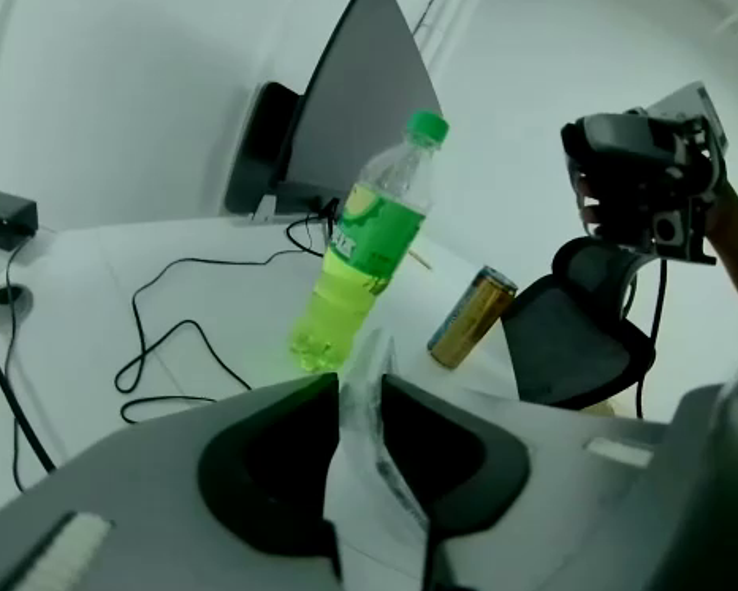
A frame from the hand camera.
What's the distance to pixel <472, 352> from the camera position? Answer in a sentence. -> It's 0.405 m away.
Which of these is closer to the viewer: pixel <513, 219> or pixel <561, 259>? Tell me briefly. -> Should be pixel <561, 259>.
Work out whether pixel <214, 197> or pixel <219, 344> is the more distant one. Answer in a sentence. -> Pixel <214, 197> is more distant.
